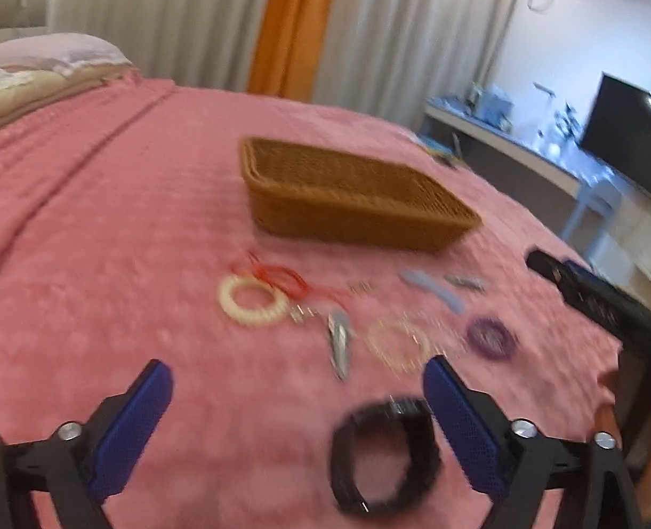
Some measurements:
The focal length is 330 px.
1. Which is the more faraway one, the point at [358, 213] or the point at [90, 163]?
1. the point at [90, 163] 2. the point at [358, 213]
1. the point at [90, 163]
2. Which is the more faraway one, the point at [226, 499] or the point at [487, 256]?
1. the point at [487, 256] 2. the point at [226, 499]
1. the point at [487, 256]
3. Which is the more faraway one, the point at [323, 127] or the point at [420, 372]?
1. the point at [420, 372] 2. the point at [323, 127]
2. the point at [323, 127]
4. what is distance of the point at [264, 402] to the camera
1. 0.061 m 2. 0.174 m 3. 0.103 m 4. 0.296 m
2. 0.174 m
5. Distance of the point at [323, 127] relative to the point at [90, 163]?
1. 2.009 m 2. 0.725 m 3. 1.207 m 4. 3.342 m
2. 0.725 m
